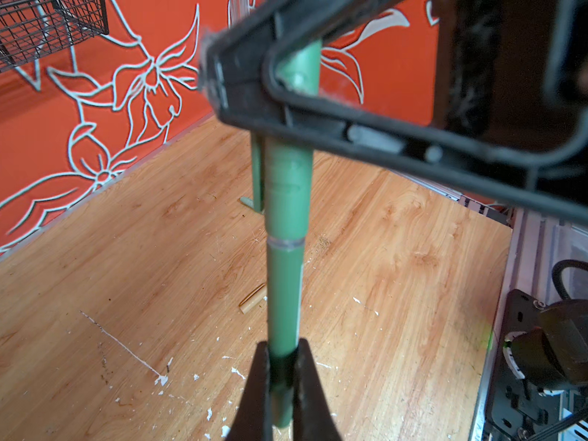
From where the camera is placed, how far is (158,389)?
32.2cm

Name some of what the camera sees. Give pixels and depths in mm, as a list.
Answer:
- stubby green plastic cap (287, 192): 62 mm
- slim green plastic pen (284, 297): 75 mm

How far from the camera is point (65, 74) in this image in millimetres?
384

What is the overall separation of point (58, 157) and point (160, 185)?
0.18 m

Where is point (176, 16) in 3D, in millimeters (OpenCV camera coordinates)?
(-250, -406, 496)

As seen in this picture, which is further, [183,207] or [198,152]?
[198,152]

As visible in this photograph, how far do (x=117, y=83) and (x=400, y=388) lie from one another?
685 millimetres

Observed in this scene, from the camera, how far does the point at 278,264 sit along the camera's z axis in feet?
0.23

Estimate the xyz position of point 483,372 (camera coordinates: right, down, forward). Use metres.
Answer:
(0.259, 0.196, 0.366)

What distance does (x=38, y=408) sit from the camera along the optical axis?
300 millimetres

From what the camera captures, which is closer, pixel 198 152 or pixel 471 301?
pixel 471 301

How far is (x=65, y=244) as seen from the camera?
42.1 cm

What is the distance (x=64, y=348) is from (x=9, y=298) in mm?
140

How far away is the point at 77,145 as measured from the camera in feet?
1.46

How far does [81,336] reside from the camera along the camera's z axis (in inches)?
13.62

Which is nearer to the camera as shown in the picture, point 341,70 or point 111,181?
point 111,181

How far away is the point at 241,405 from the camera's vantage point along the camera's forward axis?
6.5 centimetres

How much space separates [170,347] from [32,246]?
0.33 meters
